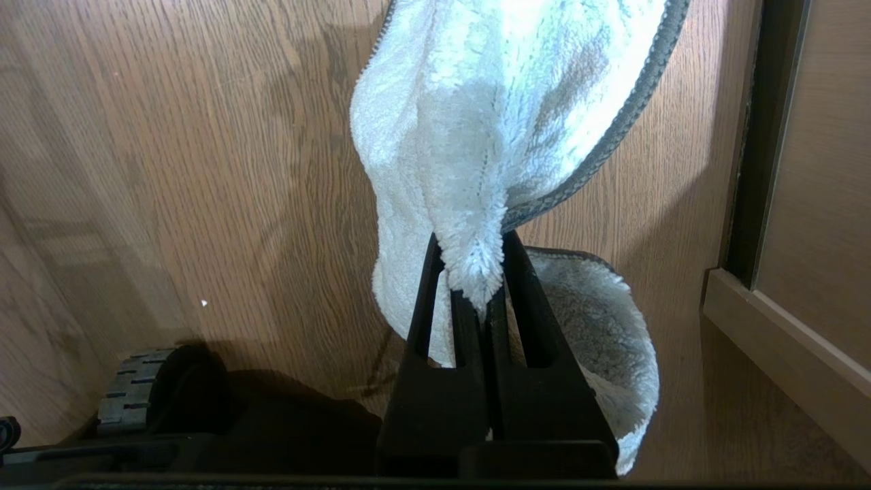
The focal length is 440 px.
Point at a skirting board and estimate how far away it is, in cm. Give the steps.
Location: (820, 378)
Opposite edges: (778, 385), (823, 338)
Size in the image = sqrt((823 - 778)^2 + (385 - 338)^2) = 65 px
Actual size: about 6.3 cm
Distance = focal length * actual size / size in the image = 440 * 6.3 / 65 = 42.6 cm
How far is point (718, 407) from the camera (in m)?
0.596
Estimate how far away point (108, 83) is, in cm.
41.4
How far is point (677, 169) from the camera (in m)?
0.474
